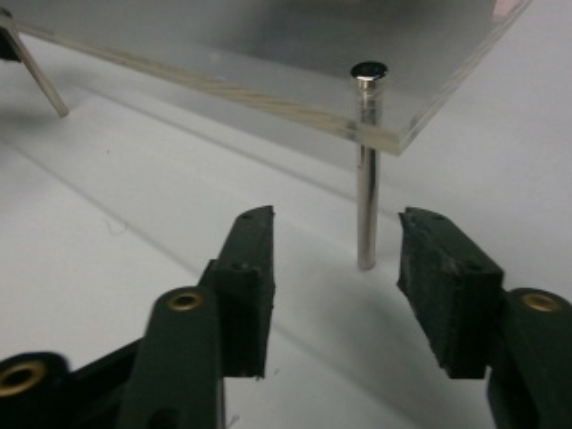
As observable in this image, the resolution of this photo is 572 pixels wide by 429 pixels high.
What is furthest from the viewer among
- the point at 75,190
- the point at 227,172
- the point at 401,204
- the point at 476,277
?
the point at 75,190

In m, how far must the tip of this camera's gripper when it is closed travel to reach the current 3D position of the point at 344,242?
0.03

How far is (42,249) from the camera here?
0.18 m

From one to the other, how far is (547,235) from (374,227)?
0.06m

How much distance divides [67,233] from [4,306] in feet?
0.12

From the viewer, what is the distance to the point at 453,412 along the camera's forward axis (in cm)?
10.1

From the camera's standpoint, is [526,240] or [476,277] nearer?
[476,277]

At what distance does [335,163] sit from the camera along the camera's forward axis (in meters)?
0.16

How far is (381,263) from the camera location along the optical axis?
13.1cm

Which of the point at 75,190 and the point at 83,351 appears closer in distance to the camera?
the point at 83,351

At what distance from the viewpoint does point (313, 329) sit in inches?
4.88

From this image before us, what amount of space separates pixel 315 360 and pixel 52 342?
0.329 feet

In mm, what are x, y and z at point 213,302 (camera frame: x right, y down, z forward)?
(-12, 15, 69)

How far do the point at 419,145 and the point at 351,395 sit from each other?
9.9cm

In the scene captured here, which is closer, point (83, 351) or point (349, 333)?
point (349, 333)

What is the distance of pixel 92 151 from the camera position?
0.696 ft

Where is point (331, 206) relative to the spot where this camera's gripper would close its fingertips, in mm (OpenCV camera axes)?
(3, -9, 38)

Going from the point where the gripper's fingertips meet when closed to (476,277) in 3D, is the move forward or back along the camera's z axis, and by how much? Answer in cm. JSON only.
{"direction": "back", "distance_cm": 4.6}

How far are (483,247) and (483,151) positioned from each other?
1.69 inches

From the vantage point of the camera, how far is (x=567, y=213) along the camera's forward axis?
123 millimetres

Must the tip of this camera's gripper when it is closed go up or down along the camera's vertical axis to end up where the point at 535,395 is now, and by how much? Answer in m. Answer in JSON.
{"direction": "down", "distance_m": 0.019}

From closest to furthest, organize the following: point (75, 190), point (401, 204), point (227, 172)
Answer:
point (401, 204)
point (227, 172)
point (75, 190)

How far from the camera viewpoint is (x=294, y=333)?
0.411 ft

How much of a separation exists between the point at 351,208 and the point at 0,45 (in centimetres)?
21.7

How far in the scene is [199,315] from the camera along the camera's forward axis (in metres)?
0.07

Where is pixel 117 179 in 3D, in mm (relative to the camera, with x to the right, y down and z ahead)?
(-82, -17, 193)

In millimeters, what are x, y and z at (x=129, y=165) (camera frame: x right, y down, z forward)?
(-77, -24, 197)
